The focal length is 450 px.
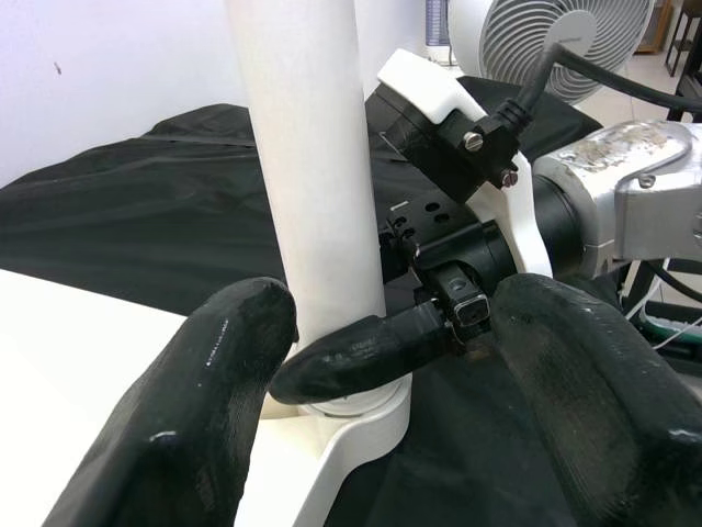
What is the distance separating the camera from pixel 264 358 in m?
0.086

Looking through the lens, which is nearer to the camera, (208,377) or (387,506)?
(208,377)

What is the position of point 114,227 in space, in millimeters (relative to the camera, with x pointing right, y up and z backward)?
(-222, 33, -408)

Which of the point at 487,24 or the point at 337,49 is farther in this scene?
the point at 487,24

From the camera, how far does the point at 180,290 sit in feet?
1.046

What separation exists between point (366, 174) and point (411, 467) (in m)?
0.129

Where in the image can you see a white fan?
(554, 37)

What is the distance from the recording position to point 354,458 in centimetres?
18.9

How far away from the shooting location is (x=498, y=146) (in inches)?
5.56

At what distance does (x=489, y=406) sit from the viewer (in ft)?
0.700

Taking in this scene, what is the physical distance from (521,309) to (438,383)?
148 mm

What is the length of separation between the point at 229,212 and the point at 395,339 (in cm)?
29.4

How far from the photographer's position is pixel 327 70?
0.130m

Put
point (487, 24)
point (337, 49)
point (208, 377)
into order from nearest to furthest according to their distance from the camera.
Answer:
point (208, 377)
point (337, 49)
point (487, 24)

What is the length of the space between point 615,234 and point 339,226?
121 mm

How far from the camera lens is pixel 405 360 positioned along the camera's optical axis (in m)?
0.160

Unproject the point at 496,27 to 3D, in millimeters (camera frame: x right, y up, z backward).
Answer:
(189, 318, -599)

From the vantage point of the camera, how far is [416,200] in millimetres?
198
